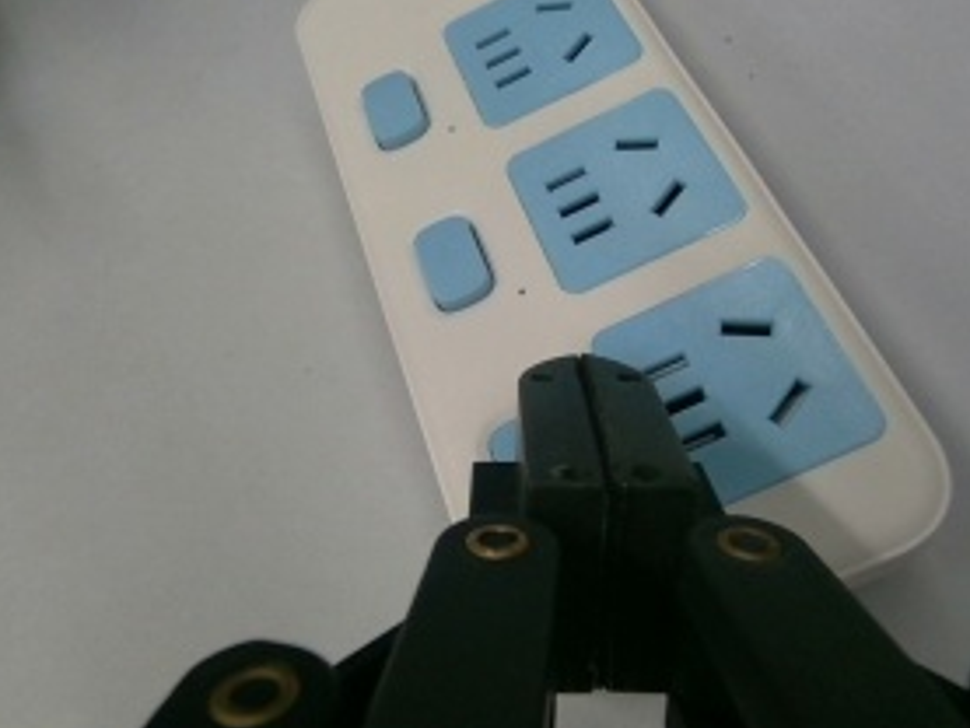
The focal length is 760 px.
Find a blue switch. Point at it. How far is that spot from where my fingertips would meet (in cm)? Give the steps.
Where the fingertips would meet: at (559, 404), depth ≈ 11.2 cm
Blue switch: at (446, 246), depth ≈ 14.0 cm
Forward = object depth - fingertip depth = 14.0 - 11.2 = 2.8 cm
Right of the fingertips ≈ -1.9 cm
Down from the fingertips ≈ -2.7 cm
Total distance = √(forward² + right² + down²) = √(2.8² + (-1.9)² + (-2.7)²) = 4.3 cm
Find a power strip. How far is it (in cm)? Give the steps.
Pixel: (576, 229)
Edge pixels: (417, 403), (755, 176)
Size in the image = √((755 - 417)² + (403 - 176)²) = 407 px
Actual size ≈ 7.0 cm
Depth = focal length × actual size / size in the image = 760 × 7.0 / 407 = 13.1 cm
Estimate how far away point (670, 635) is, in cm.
7.4
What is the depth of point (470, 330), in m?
0.134
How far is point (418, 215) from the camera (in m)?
0.147
